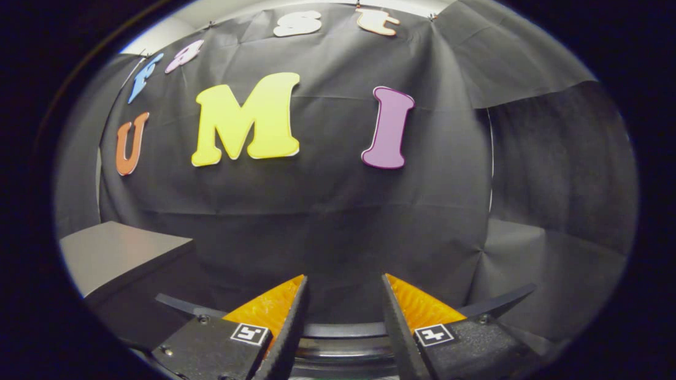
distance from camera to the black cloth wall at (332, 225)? 48 cm.
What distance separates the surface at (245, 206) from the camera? 47 cm.
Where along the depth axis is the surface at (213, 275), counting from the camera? 47 cm.
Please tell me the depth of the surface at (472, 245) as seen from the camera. 44 cm.
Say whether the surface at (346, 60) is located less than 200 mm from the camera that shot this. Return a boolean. False
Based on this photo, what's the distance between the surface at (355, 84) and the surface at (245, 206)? 46 cm.
